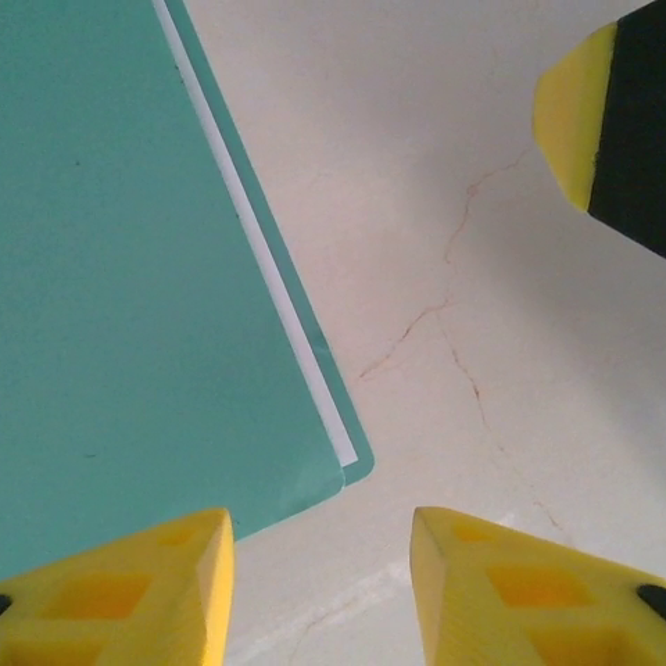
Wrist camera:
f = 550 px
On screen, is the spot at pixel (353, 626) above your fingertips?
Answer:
no
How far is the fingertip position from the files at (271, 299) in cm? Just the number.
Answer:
11.1
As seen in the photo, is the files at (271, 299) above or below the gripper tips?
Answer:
above
